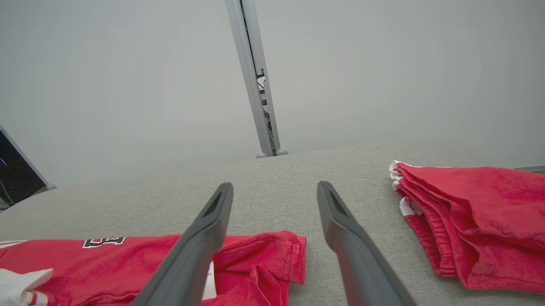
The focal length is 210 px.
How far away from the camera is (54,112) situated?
72.9 cm

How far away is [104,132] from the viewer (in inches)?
29.70

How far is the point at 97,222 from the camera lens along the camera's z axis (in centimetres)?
32.8

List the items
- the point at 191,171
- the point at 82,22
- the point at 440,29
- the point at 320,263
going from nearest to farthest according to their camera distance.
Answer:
the point at 320,263, the point at 191,171, the point at 440,29, the point at 82,22

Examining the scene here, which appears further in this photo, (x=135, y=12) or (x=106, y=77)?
(x=106, y=77)

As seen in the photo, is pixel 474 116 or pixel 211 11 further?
pixel 474 116

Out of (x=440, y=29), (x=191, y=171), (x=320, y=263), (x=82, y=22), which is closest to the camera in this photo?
(x=320, y=263)

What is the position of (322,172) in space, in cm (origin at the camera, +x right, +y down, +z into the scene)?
(8.3, 0.4, 34.4)

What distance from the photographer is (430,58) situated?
1.818 feet

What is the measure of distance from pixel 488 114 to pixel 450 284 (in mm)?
726

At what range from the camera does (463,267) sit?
15.5 centimetres

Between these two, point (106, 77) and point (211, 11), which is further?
point (106, 77)

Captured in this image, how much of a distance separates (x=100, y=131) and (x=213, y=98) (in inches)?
18.05

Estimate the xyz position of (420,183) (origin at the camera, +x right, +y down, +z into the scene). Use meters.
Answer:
(0.153, 0.014, 0.214)

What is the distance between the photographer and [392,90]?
0.606 meters

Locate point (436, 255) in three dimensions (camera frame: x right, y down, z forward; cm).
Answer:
(14.8, 7.8, 18.4)

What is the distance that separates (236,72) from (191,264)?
64.4cm

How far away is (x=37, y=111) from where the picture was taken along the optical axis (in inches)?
28.70

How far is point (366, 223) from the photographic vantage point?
23.4 cm

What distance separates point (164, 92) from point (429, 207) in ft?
2.420

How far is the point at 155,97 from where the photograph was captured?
26.59 inches

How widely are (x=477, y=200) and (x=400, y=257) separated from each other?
0.279 feet

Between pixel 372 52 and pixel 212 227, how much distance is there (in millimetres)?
663
